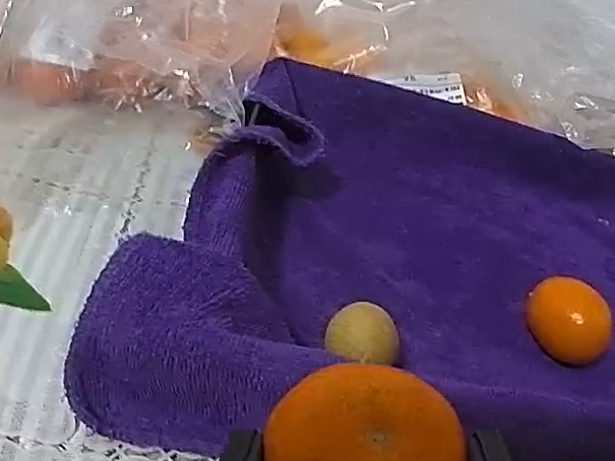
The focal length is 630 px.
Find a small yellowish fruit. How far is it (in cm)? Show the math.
Position in the image: (360, 333)
Opposite edges: (326, 328), (398, 335)
Apparent size = √((398 − 326)² + (335 − 328)²) = 72 px
Physical size ≈ 2.2 cm
Depth = focal length × physical size / apparent size = 630 × 2.2 / 72 = 19.2 cm
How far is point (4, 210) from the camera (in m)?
0.213
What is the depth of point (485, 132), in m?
0.331
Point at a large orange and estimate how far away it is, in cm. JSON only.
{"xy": [365, 447], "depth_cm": 10.2}
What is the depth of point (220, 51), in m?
0.280
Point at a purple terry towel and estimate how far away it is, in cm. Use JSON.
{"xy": [427, 209], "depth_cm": 29.7}
